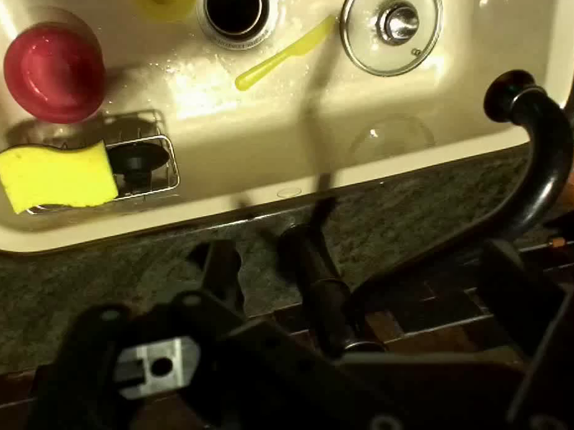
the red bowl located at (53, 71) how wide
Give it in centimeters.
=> 13.0 cm
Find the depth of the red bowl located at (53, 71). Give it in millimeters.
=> 581 mm
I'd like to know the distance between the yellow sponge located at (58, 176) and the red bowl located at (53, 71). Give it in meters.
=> 0.160 m
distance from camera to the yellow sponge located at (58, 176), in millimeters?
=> 513 mm
